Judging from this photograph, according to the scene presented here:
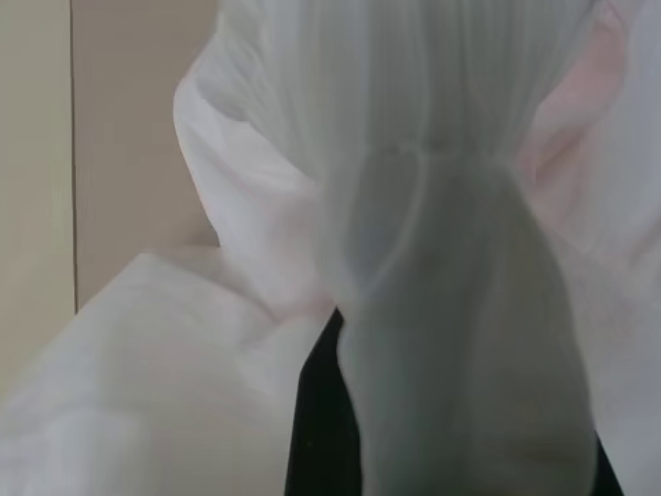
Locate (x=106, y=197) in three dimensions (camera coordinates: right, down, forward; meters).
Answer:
(-0.080, -0.018, 0.199)

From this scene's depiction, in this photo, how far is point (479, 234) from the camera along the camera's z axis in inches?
2.69

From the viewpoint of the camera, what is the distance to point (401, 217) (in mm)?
69

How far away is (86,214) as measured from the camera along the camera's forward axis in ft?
0.665

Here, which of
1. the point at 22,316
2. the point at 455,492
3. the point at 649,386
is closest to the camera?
the point at 455,492

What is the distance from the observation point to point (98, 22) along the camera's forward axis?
22.2 cm

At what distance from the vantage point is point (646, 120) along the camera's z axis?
0.124 meters

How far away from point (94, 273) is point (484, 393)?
16.3 cm

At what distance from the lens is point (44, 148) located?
0.219 meters

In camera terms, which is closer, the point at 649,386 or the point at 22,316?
the point at 649,386

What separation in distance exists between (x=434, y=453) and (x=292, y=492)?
0.017 m

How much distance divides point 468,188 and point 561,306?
2.1 centimetres

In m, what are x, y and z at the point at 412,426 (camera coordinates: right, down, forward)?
(0.010, 0.021, 0.064)

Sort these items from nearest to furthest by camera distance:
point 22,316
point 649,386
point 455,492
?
point 455,492, point 649,386, point 22,316

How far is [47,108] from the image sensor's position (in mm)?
224

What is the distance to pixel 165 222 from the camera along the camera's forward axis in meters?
0.184

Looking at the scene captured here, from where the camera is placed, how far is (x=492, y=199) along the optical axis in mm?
69

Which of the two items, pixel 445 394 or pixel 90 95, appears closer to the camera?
pixel 445 394

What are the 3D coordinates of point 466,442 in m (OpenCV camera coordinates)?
(0.016, 0.023, 0.065)

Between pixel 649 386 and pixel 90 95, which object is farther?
pixel 90 95

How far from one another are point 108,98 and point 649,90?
180 mm

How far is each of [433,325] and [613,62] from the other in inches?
3.62
